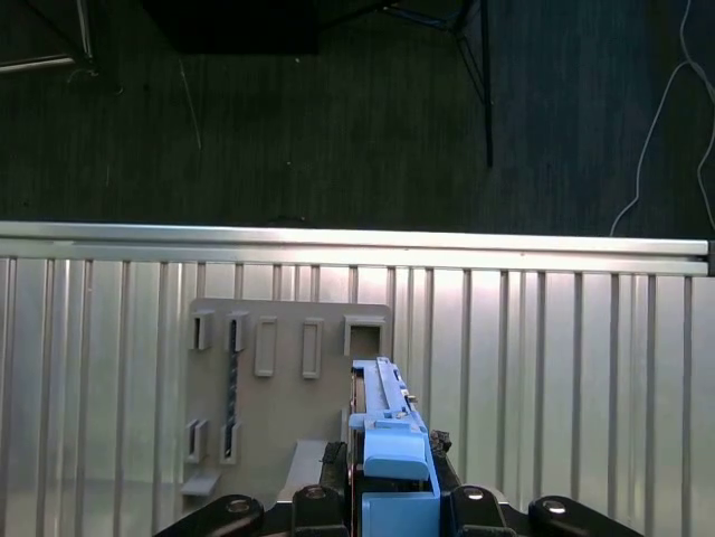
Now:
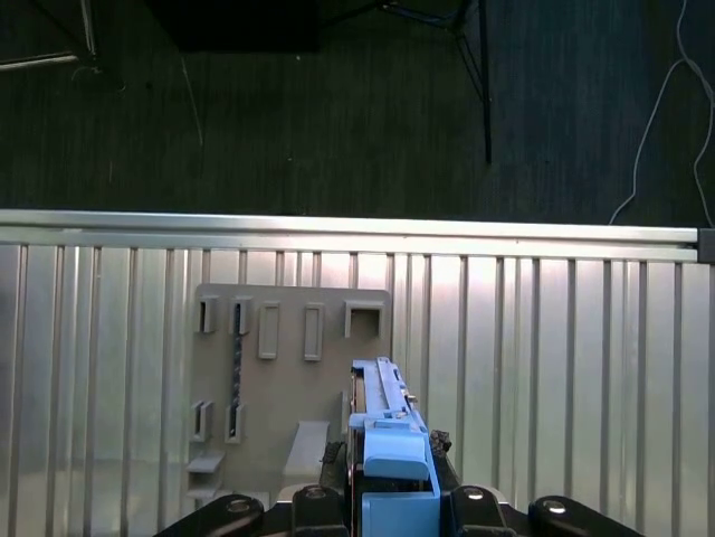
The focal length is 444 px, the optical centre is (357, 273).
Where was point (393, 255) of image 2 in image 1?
[394, 269]
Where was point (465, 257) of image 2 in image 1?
[468, 271]
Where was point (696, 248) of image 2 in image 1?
[706, 261]
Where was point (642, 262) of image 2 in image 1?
[651, 275]
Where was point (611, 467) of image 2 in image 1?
[619, 487]
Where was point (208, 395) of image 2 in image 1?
[203, 414]
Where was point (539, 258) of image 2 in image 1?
[544, 272]
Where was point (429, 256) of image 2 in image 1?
[431, 270]
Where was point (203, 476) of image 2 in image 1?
[198, 498]
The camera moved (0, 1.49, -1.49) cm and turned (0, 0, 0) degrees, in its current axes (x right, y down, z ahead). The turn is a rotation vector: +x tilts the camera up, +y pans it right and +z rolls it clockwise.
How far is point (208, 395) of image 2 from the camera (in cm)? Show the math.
Match in image 1: (203, 414)
Lens distortion: small
Corrected for the turn = (203, 414) rotated by (0, 0, 0) degrees = (203, 414)
Disparity in y = 414 − 395 = 19 px
Pixels from centre = 414 − 273 = 141 px
Depth = (focal length × move down − pixels from centre × move ahead) ÷ disparity = (444 × 1.49 − 141 × (-1.49)) ÷ 19 = (661.56 − (-210.09)) ÷ 19 = 871.65 ÷ 19 = 45.9 cm
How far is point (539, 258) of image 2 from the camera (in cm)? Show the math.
Match in image 1: (544, 272)
Lens distortion: small
Corrected for the turn = (544, 272) rotated by (0, 0, 0) degrees = (544, 272)
Disparity in y = 272 − 258 = 14 px
Pixels from centre = 272 − 273 = -1 px
Depth = (focal length × move down − pixels from centre × move ahead) ÷ disparity = (444 × 1.49 − (-1) × (-1.49)) ÷ 14 = (661.56 − 1.49) ÷ 14 = 660.07 ÷ 14 = 47.1 cm
